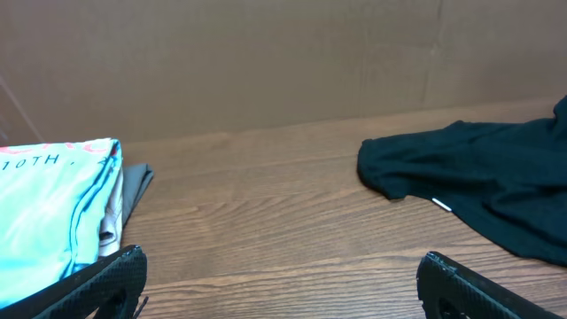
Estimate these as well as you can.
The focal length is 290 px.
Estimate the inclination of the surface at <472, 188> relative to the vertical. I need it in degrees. 41 degrees
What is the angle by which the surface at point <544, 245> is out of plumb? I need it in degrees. 86 degrees
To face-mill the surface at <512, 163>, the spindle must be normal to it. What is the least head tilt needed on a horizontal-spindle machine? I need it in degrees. 71 degrees
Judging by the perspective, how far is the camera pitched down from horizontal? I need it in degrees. 30 degrees
